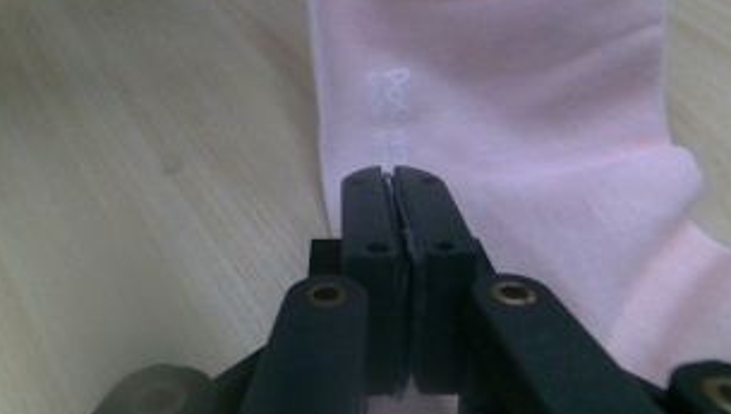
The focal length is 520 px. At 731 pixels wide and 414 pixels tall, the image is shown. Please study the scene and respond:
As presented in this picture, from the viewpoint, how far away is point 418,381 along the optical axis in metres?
0.08

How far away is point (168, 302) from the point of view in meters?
0.11

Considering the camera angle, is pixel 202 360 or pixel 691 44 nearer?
pixel 202 360

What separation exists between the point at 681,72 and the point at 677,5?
28 millimetres

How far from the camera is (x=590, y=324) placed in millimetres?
93

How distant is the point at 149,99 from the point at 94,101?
0.049ft

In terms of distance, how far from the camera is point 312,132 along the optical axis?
124 millimetres

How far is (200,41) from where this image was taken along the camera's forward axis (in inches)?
5.77

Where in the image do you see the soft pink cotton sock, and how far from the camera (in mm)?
[504,75], 120 mm

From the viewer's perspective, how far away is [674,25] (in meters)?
0.15

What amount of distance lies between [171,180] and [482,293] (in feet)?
0.28

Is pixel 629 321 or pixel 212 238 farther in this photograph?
pixel 212 238

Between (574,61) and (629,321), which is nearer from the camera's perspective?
(629,321)

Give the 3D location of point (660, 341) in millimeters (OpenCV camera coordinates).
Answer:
(51, 23, 93)

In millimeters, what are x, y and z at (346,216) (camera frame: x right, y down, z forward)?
(-3, 1, 82)

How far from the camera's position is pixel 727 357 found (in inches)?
4.20

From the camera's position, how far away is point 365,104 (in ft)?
0.40

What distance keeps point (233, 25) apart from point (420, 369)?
11.6 cm
